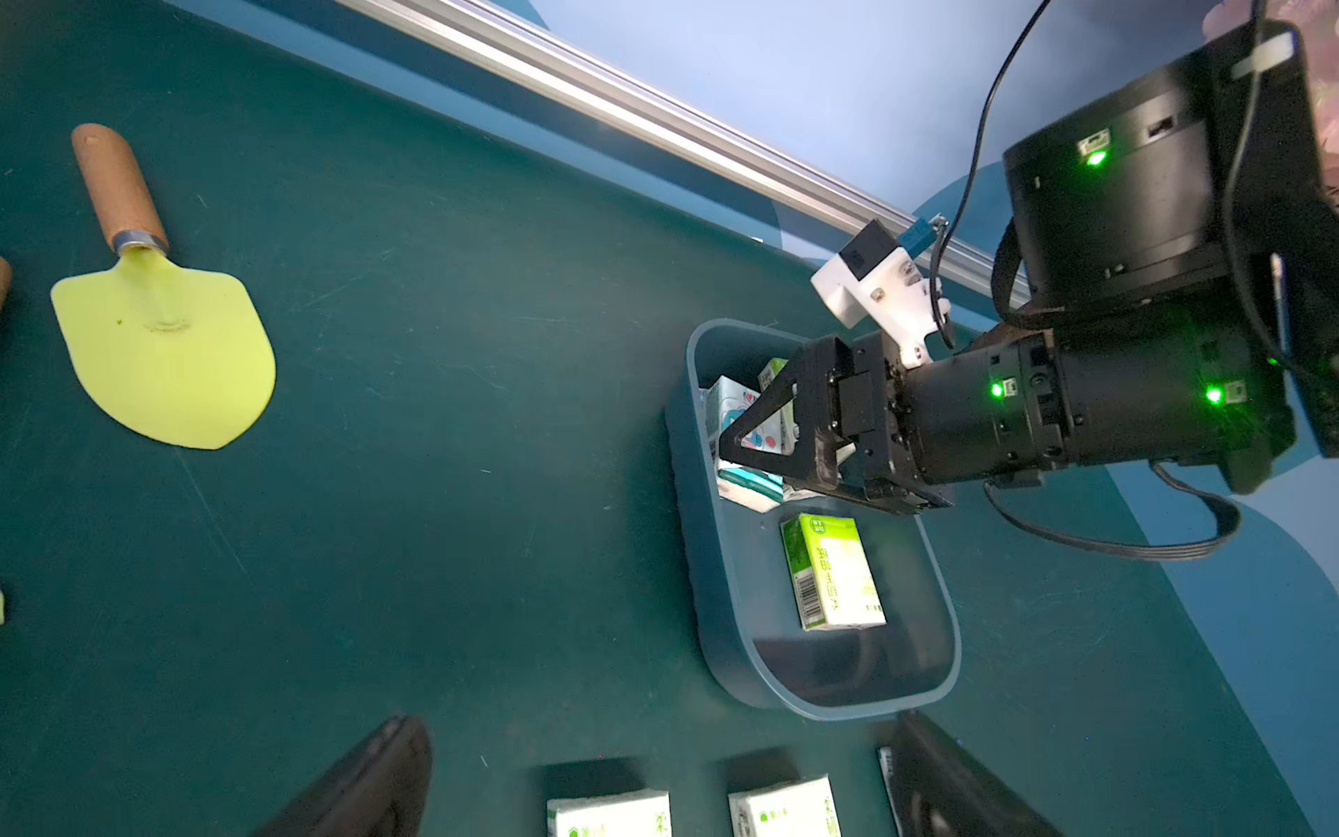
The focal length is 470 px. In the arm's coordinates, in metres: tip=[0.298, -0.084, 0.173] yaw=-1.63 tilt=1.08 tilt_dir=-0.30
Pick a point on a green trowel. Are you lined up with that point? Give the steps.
Green trowel: pixel (164, 348)
Spot straight below the gripper: (525, 738)
Gap right in the picture ≈ -0.196 m
Gap up in the picture ≈ 0.150 m
Picture right, in the arm's axes = (cos(yaw), sin(yaw)) = (cos(-1.63), sin(-1.63)) = (-0.059, -0.998)
Picture up, in the arm's axes = (-sin(yaw), cos(yaw)) = (0.998, -0.059)
Move = gap right · picture right + gap up · picture up = -0.196 · (-0.059, -0.998) + 0.150 · (0.998, -0.059) = (0.161, 0.187) m
Goal = tip + move = (0.298, -0.084) + (0.161, 0.187) = (0.459, 0.103) m
Length of the move = √(0.161² + 0.187²) = 0.247 m
Lined up (within 0.02 m)? 0.247 ≥ 0.02, so no
